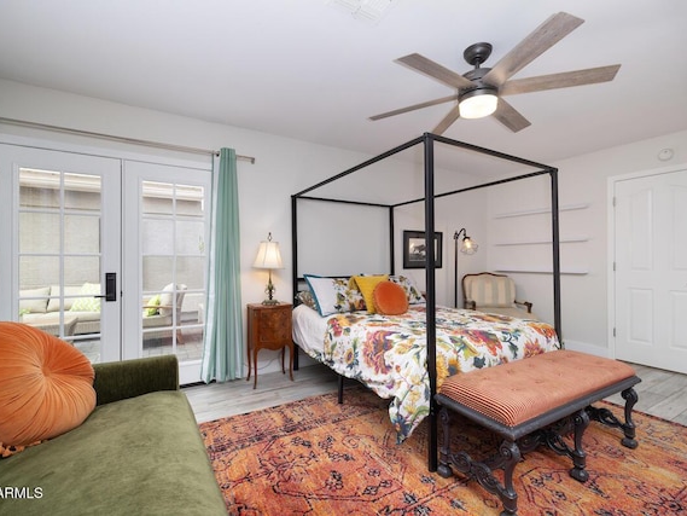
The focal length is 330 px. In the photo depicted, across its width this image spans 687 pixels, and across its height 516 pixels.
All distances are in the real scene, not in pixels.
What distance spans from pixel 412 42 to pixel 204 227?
2.32 metres

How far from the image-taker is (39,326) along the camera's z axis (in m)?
2.50

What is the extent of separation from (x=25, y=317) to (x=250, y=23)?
2662 millimetres

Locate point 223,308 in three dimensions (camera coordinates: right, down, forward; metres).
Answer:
(-1.11, 0.47, 3.07)

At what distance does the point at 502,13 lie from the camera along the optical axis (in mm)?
1743

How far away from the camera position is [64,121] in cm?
259

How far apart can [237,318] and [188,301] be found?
1.57 ft

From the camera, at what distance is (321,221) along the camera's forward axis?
377 cm

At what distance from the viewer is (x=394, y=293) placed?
3.09 m

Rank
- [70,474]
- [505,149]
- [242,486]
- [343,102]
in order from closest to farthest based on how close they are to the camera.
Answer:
1. [70,474]
2. [242,486]
3. [343,102]
4. [505,149]

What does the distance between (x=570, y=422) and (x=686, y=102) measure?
9.25ft

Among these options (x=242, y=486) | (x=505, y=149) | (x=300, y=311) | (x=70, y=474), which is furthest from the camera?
(x=505, y=149)

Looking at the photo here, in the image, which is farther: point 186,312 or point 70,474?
point 186,312

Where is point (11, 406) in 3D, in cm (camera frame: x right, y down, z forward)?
(-117, 52, 116)

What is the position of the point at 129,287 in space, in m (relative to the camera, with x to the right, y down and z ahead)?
(-1.84, 0.25, 2.84)

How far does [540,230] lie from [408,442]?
3582 mm

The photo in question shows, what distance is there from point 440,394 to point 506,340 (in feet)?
2.25

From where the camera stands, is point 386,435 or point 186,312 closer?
point 386,435

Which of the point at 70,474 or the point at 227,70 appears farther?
the point at 227,70

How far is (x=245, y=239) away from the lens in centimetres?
332

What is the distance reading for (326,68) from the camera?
225 cm

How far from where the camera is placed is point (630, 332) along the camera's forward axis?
146 inches

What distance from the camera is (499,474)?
1.78m
